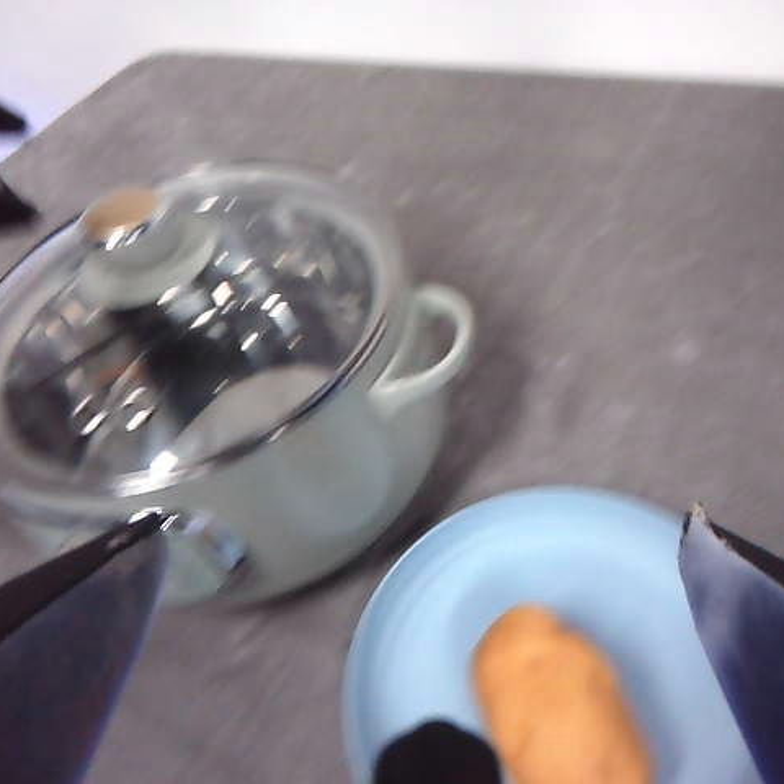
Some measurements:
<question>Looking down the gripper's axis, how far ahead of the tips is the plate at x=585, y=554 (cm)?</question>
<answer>21.9 centimeters</answer>
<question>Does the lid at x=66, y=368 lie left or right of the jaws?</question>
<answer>left</answer>
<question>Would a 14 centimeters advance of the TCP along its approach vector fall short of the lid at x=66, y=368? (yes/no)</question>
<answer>yes</answer>
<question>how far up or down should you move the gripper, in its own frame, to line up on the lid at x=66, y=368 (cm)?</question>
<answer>down by 7.3 centimeters</answer>
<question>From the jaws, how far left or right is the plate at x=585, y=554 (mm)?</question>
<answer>right by 85 millimeters</answer>
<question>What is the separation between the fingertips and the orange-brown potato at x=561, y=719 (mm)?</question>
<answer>199 millimeters</answer>
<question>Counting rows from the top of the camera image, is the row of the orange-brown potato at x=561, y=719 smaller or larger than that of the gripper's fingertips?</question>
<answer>larger</answer>
